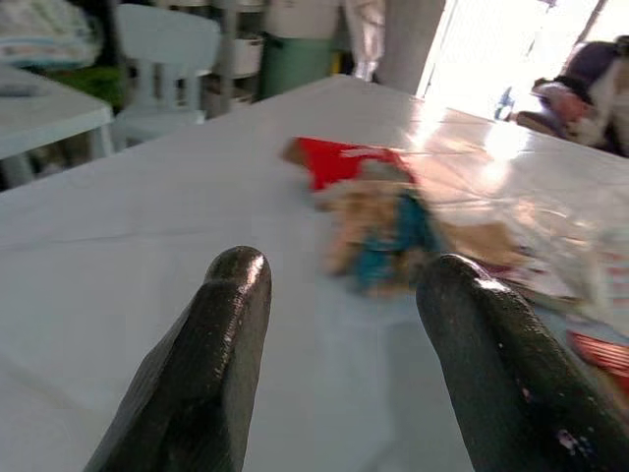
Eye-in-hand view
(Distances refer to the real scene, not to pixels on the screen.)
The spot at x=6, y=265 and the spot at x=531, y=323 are 24.3 centimeters apart.
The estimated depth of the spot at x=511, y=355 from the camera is 6.5 centimeters.
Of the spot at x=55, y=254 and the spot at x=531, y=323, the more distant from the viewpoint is the spot at x=55, y=254.
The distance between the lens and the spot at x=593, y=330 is 25.6 centimeters.
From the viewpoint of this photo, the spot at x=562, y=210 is 42.3 centimeters away.
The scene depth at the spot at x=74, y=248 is 23.0 centimeters.
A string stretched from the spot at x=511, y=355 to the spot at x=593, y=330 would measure 24.5 centimeters.
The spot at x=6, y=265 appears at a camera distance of 20.8 centimeters.
